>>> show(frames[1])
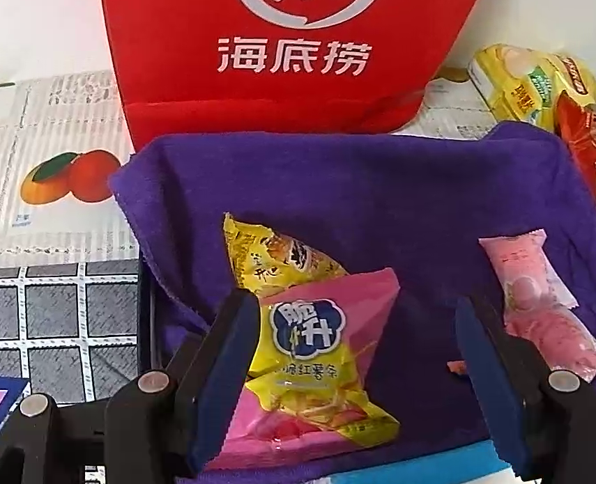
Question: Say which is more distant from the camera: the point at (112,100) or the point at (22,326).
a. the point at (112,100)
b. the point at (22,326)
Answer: a.

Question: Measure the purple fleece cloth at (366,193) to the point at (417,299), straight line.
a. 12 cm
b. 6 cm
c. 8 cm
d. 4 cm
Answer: c.

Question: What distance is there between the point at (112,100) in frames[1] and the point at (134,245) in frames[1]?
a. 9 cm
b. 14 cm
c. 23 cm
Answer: b.

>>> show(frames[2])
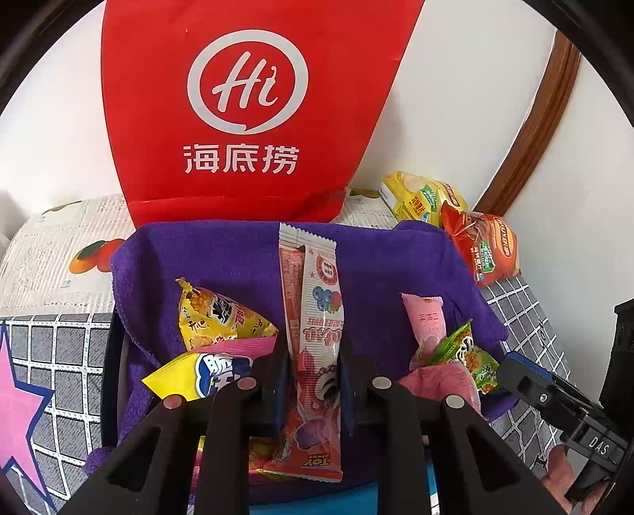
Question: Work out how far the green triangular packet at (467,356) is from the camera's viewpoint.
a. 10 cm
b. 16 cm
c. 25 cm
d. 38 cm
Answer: b.

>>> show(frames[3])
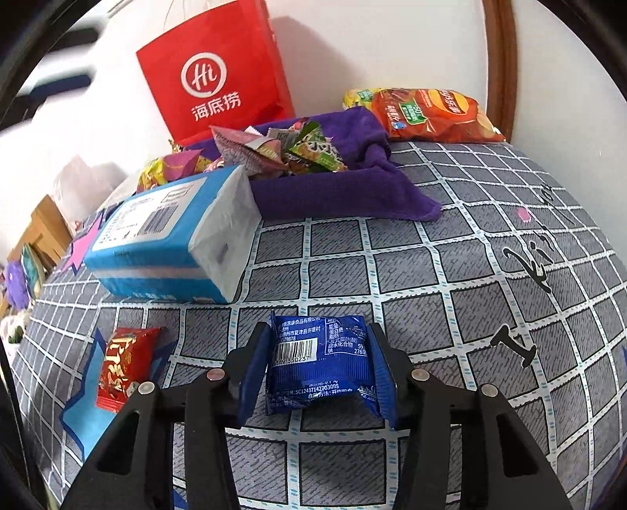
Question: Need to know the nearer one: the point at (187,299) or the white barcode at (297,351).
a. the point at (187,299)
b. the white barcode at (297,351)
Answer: b.

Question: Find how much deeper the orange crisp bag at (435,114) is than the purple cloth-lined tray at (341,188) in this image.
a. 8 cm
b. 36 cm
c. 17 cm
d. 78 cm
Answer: a.

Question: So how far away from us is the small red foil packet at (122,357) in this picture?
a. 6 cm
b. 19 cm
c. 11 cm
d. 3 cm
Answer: c.

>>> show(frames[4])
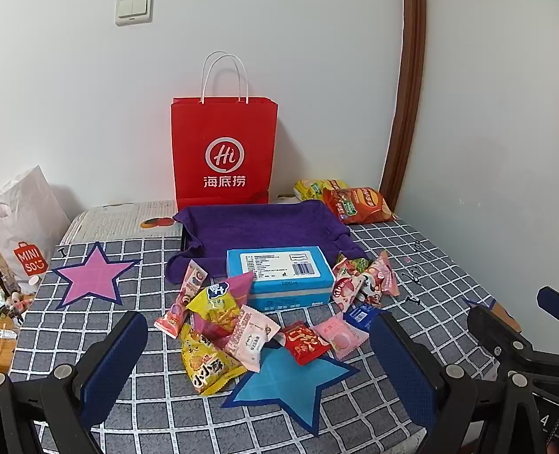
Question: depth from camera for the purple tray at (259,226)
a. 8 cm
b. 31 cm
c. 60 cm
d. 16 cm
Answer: c.

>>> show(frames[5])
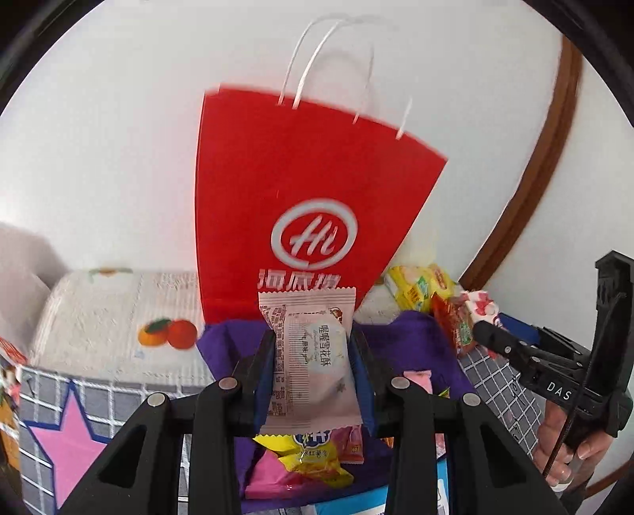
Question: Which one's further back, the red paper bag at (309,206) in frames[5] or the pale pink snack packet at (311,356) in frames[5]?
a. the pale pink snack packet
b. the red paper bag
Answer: b.

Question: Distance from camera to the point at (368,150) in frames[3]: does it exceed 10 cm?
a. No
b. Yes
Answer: b.

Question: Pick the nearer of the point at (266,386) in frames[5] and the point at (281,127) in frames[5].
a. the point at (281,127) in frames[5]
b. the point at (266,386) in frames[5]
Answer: b.

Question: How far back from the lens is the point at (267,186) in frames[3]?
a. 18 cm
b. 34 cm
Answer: a.

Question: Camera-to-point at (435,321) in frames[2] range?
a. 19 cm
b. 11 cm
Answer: a.

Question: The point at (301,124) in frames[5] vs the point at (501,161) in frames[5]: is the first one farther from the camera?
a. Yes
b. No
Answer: b.

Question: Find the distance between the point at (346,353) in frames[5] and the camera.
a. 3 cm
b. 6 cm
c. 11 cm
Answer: c.

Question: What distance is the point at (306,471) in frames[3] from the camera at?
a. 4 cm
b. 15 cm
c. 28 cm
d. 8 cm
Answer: d.

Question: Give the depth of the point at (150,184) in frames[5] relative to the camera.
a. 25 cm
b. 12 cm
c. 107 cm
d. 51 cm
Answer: a.

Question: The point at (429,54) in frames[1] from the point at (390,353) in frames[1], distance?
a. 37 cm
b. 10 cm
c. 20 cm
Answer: c.

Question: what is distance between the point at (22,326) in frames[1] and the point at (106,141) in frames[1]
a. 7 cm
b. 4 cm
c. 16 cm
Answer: c.

